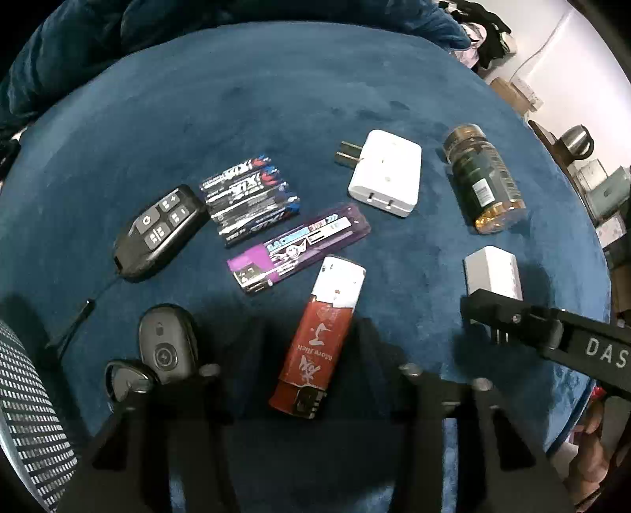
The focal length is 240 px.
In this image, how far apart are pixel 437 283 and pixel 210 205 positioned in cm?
13.9

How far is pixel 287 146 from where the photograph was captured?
0.156 metres

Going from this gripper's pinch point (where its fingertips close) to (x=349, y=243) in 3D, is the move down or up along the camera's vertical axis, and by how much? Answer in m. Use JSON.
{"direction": "up", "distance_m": 0.046}

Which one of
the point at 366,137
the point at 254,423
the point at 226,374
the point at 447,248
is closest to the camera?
the point at 226,374

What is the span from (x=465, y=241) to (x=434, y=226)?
2.8 cm

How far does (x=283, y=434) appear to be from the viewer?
3.67 inches

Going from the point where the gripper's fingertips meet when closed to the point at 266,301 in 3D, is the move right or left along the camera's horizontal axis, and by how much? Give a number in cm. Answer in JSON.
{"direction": "left", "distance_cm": 2.3}

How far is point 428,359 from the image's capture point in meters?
0.114

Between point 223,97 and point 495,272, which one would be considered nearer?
point 495,272

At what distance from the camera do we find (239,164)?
0.452 feet

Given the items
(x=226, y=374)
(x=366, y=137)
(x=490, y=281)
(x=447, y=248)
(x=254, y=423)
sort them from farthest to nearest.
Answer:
(x=366, y=137) → (x=447, y=248) → (x=490, y=281) → (x=254, y=423) → (x=226, y=374)

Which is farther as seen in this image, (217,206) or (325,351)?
(217,206)

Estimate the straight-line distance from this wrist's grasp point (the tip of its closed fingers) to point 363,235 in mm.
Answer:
58

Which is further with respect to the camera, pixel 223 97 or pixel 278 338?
pixel 223 97

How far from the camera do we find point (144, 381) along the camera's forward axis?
79 millimetres

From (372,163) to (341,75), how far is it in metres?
0.167

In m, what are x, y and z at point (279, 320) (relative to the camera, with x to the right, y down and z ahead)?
(-0.017, 0.027, 0.115)

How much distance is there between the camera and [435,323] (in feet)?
0.400

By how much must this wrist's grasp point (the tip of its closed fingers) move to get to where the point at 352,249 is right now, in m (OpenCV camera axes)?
(0.021, -0.042, 0.002)

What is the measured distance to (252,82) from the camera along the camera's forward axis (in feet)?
0.617

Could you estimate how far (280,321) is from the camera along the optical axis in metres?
0.115

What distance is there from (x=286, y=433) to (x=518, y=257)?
8.19 inches

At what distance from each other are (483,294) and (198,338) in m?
0.151

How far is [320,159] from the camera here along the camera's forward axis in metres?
0.155

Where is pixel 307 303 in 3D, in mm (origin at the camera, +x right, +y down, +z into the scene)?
(-4, 19, 114)

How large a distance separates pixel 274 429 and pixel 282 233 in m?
0.101

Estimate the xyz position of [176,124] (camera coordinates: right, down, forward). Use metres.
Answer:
(-0.116, -0.117, 0.156)
